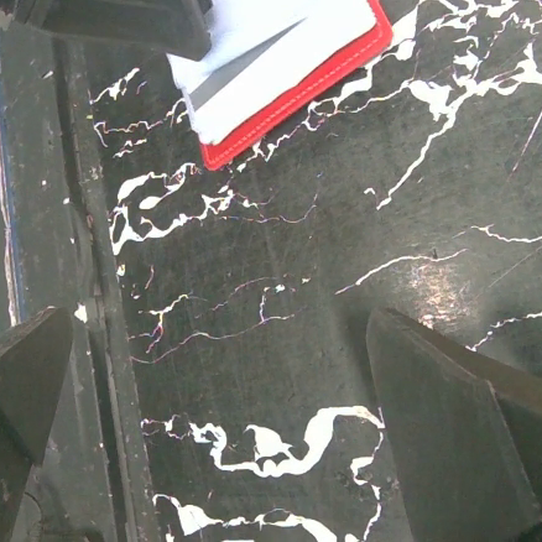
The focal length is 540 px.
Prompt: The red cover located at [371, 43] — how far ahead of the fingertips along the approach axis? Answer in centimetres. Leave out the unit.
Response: 11.7

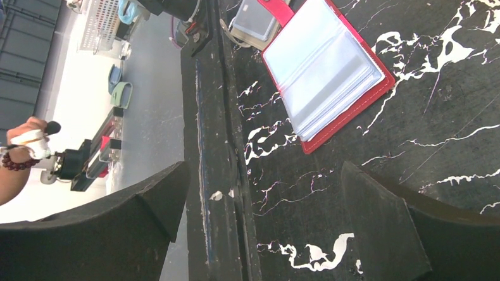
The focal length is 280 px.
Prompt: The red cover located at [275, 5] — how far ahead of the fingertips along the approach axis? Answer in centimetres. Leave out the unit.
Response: 24.3

